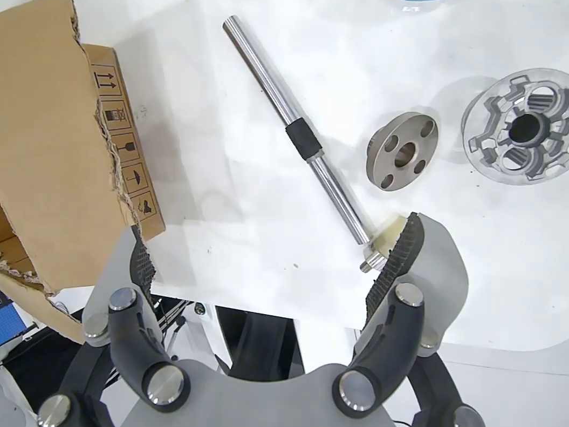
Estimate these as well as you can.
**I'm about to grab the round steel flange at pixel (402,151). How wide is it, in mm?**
58 mm

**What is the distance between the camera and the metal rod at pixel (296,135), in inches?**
8.8 in

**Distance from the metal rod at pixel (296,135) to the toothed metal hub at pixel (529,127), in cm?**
15.3 cm

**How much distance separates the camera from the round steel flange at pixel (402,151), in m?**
0.177 m

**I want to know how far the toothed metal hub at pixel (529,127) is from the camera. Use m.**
0.114 m

